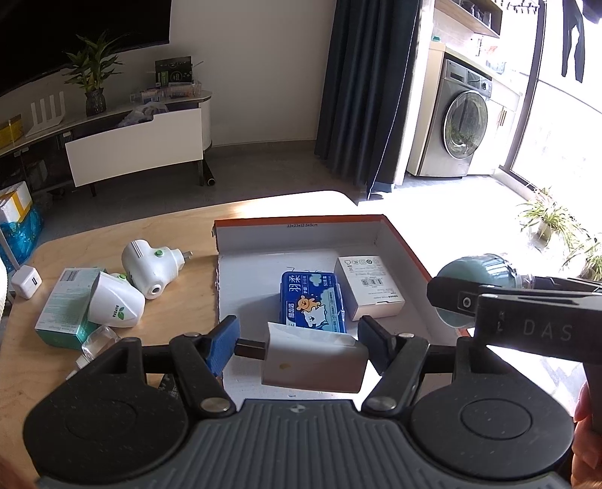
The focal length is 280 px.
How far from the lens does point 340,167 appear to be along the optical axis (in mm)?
1423

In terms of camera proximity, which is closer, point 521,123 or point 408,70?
point 408,70

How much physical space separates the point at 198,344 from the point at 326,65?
1729mm

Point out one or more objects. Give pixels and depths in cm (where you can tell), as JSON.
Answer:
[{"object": "orange-rimmed cardboard box", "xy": [297, 236], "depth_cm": 36.0}, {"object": "teal carton", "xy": [64, 304], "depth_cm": 22.1}, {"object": "small white cube charger", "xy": [26, 281]}, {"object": "jar", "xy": [470, 266], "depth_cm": 13.6}, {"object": "blue floss box", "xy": [312, 297], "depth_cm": 26.6}, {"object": "clear little bottle", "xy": [95, 340]}]

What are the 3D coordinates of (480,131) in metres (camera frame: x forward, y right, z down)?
(1.533, 1.270, -0.890)

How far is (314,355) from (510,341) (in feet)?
0.264

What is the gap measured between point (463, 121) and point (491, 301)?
191.6 centimetres

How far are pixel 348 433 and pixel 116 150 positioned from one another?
120.1 centimetres

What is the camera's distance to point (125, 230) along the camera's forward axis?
0.376m

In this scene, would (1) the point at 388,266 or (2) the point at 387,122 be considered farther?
(2) the point at 387,122

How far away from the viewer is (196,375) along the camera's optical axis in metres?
0.072

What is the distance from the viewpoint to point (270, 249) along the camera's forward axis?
359 mm

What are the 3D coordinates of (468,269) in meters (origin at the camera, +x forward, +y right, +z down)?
(0.136, 0.093, 0.007)

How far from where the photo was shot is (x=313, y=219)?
35.3 cm

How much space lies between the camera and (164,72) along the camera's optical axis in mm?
1047

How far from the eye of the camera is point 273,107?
1461 millimetres

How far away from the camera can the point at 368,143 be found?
1.218 m
